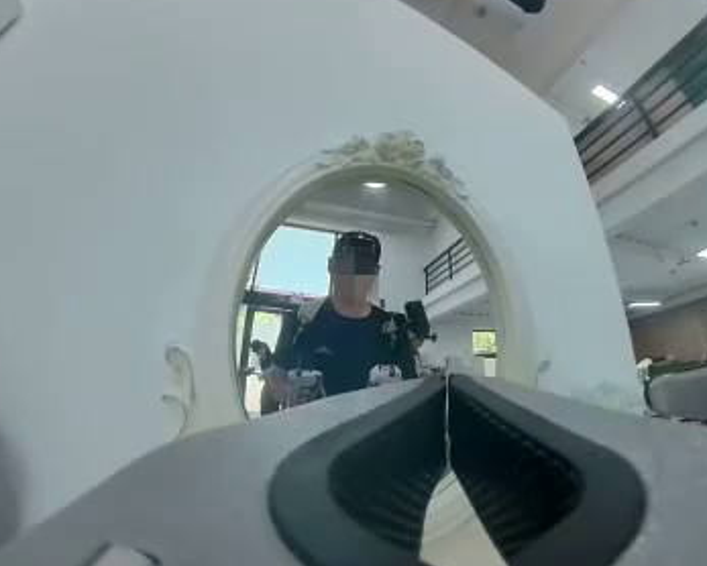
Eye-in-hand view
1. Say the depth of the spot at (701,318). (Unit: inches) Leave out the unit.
122.2
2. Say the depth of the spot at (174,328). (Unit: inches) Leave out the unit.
17.1
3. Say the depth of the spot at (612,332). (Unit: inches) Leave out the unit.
23.6
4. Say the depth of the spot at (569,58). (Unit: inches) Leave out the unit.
109.9
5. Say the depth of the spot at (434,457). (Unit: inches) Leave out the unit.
4.2
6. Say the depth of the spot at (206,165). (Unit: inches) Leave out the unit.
19.7
